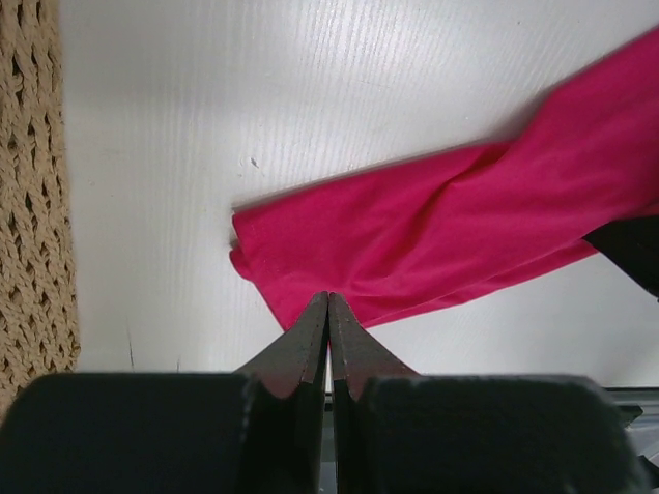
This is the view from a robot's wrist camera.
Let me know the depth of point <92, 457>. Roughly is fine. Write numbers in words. Three centimetres.
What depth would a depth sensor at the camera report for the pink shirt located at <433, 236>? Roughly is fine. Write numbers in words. Thirty-two centimetres.
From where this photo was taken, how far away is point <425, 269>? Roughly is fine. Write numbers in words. Thirty-four centimetres.
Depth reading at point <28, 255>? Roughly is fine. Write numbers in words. Twenty-two centimetres.
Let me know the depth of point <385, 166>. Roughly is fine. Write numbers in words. Twenty-nine centimetres.
